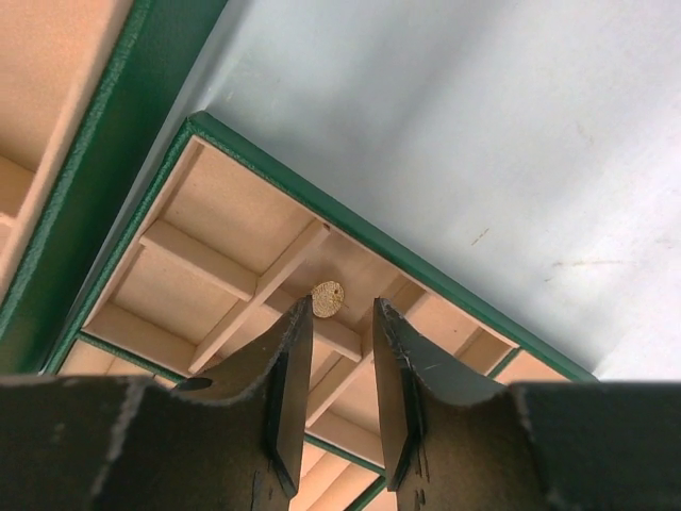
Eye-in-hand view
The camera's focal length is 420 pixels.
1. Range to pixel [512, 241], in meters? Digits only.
0.172
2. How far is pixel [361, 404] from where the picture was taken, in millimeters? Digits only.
192
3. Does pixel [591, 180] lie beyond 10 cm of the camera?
Yes.
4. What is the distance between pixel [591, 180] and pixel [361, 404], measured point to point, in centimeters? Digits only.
13.7
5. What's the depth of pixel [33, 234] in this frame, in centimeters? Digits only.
9.5
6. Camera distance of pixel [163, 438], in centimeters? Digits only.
3.6
